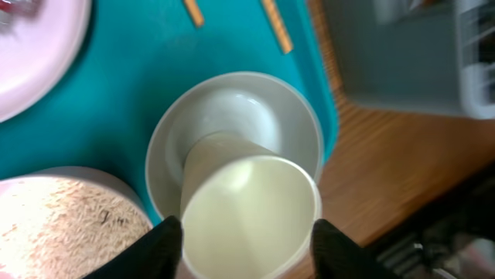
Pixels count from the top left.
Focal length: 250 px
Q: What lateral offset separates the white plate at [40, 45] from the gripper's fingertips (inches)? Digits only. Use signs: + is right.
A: -4.8
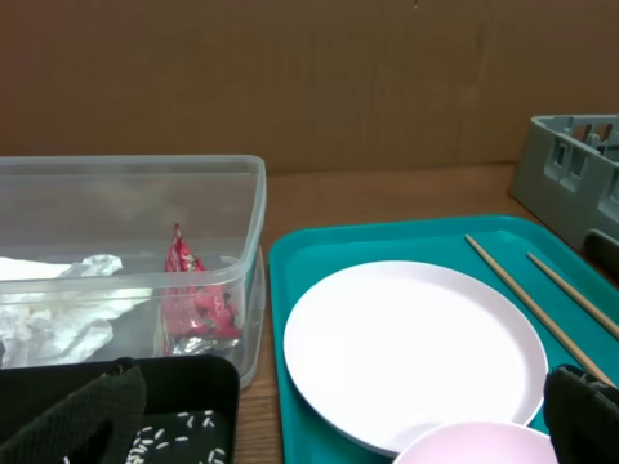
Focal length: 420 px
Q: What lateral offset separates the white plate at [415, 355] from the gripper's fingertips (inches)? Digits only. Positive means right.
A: +2.0
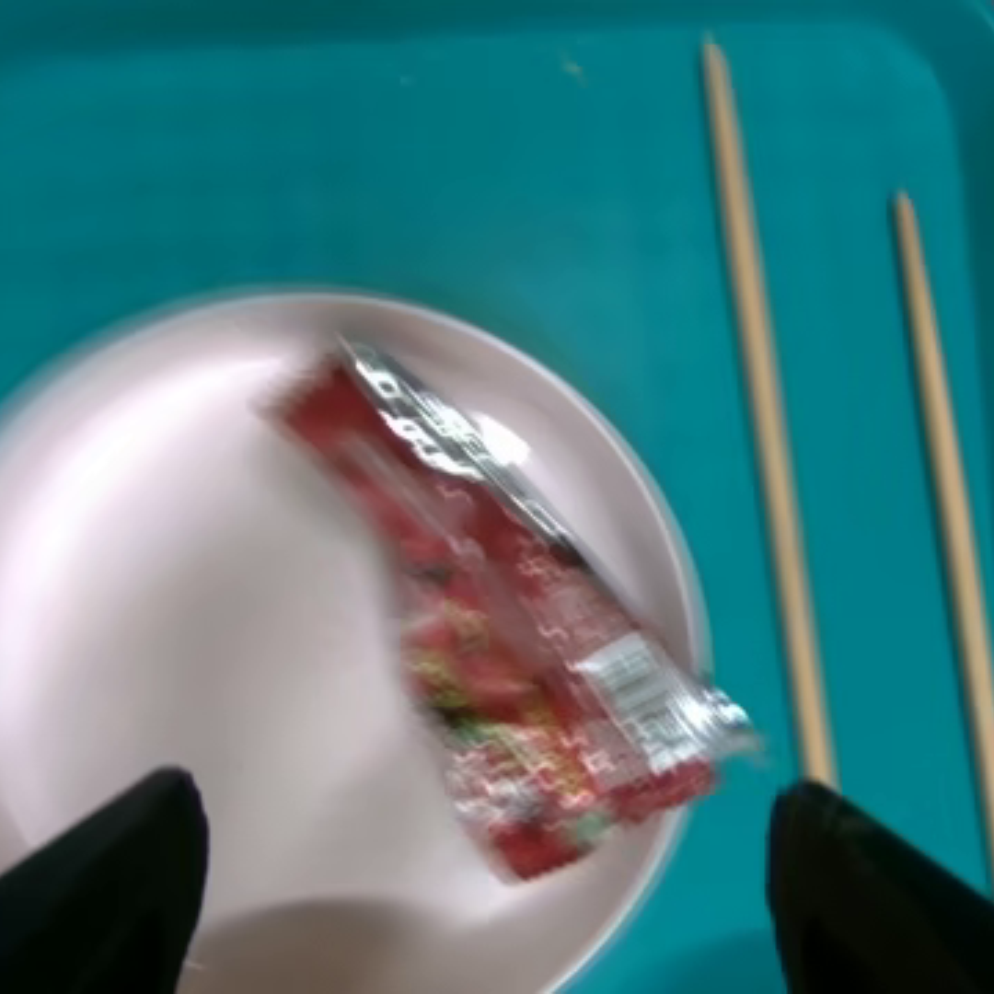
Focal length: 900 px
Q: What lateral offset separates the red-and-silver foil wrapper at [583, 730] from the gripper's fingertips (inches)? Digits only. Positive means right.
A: +0.9
